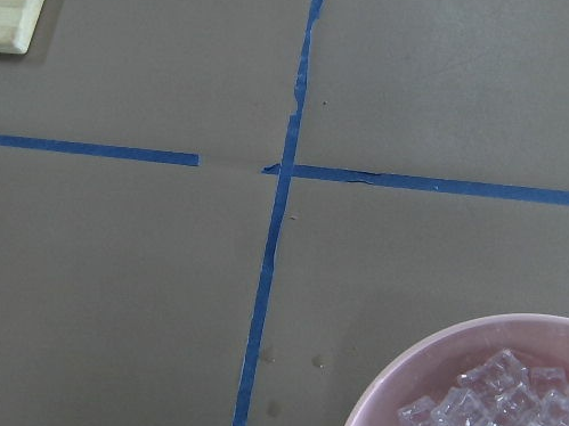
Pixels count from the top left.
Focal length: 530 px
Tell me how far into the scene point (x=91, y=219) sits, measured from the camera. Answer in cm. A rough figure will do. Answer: approximately 43 centimetres
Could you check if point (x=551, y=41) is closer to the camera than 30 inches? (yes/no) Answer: yes
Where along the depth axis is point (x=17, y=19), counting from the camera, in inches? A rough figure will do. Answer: approximately 19 inches
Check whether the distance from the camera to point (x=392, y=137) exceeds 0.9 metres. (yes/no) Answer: no
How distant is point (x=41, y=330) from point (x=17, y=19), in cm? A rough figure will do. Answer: approximately 28 centimetres
